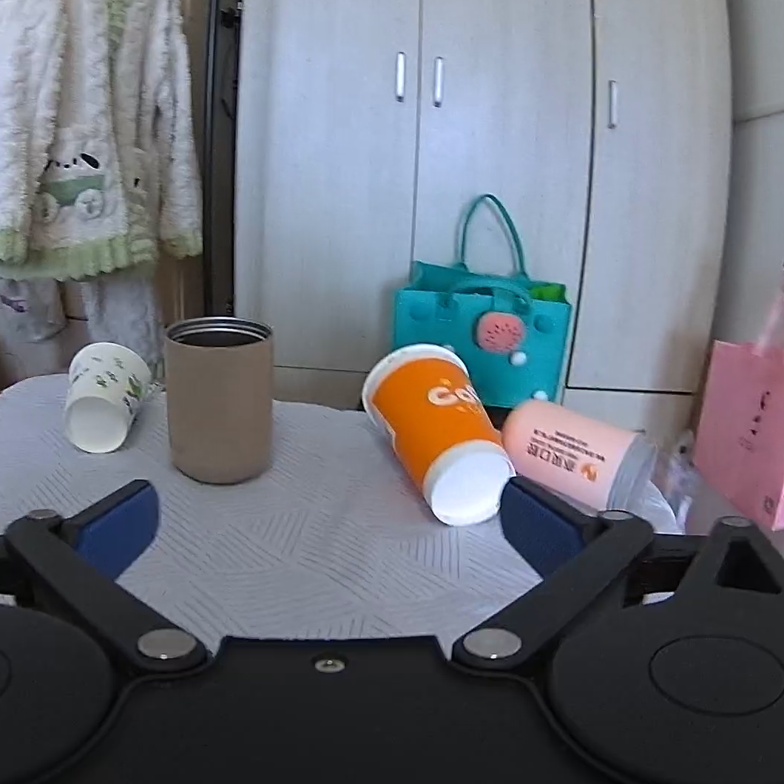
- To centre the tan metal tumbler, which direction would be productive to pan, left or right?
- left
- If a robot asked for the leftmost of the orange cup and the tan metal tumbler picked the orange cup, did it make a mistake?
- yes
